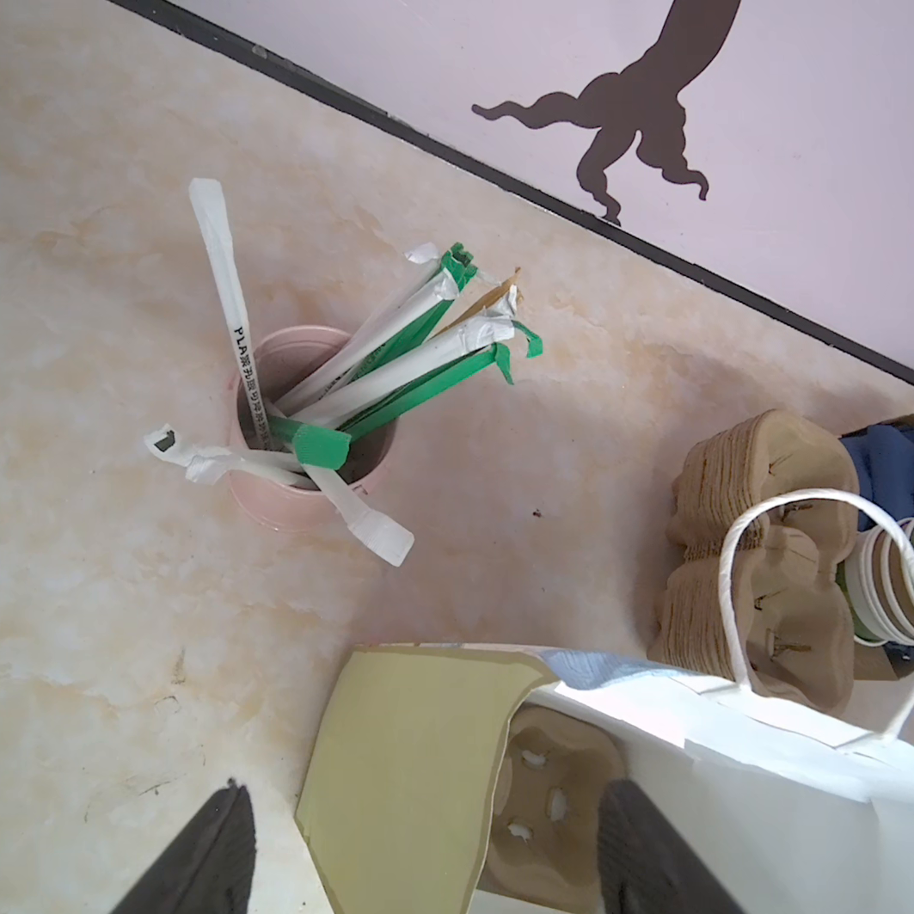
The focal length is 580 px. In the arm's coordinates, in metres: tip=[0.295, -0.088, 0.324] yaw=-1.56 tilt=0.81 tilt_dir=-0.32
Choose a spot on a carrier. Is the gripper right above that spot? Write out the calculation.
Carrier: at (551, 806)
Going straight down, the gripper lands at: (260, 715)
Gap right in the image ≈ 0.203 m
Gap up in the image ≈ -0.060 m
Image right, in the arm's axes = (cos(yaw), sin(yaw)) = (cos(-1.56), sin(-1.56)) = (0.011, -1.000)
Image up, in the arm's axes = (-sin(yaw), cos(yaw)) = (1.000, 0.011)
Move = gap right * image right + gap up * image up = 0.203 * (0.011, -1.000) + (-0.060) * (1.000, 0.011) = (-0.058, -0.204) m
New position = tip + move = (0.295, -0.088) + (-0.058, -0.204) = (0.237, -0.292) m
Distance to move = sqrt((-0.058)^2 + (-0.204)^2) = 0.212 m
Lined up (within 0.02 m)? 0.212 >= 0.02, so no
